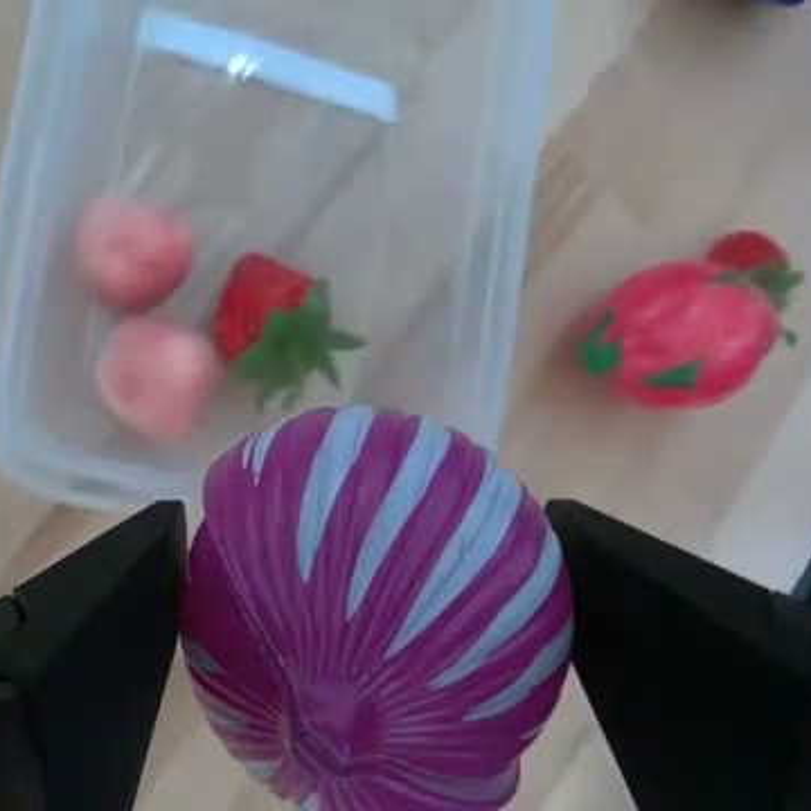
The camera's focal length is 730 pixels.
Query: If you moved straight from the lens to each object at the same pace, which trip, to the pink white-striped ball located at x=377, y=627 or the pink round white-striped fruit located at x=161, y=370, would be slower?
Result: The pink round white-striped fruit.
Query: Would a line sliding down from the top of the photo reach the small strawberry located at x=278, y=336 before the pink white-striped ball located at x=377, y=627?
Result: Yes.
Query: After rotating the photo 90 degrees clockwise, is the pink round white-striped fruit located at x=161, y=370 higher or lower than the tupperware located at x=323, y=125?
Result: Higher.
